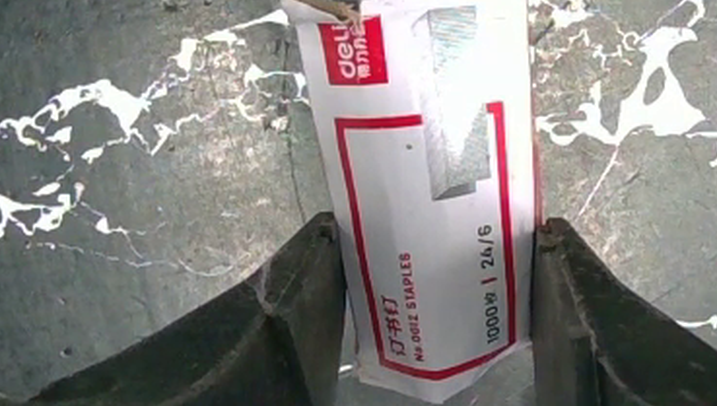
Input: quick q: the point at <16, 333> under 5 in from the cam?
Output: No
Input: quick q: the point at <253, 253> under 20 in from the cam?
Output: Yes
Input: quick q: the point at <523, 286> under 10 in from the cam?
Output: Yes
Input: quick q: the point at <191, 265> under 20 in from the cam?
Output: Yes
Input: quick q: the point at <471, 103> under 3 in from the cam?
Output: No
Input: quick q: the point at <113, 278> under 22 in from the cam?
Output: Yes
